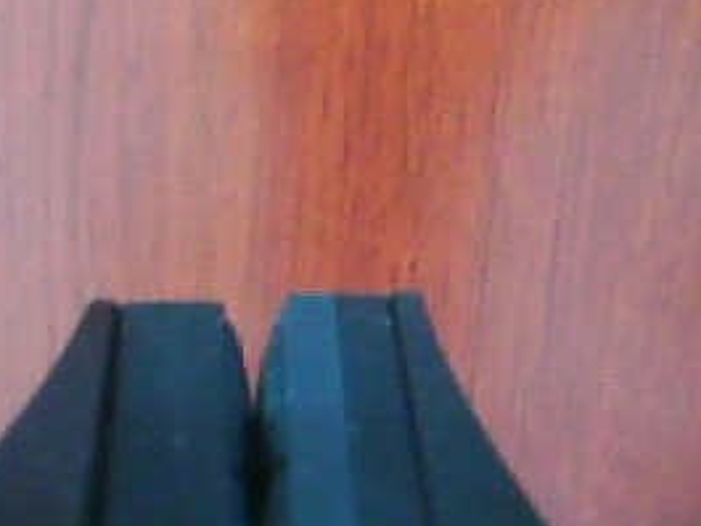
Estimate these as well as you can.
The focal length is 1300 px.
Would pixel (167, 440) be more than 1.9 inches from the camera in this shot? Answer in JSON.
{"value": true}
Depth to pixel (485, 350), please. (Unit: inches) Answer in JSON.
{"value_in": 11.0}
Which of pixel (236, 284) and pixel (96, 514) is at the greater distance from the camera? Answer in JSON.
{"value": "pixel (236, 284)"}
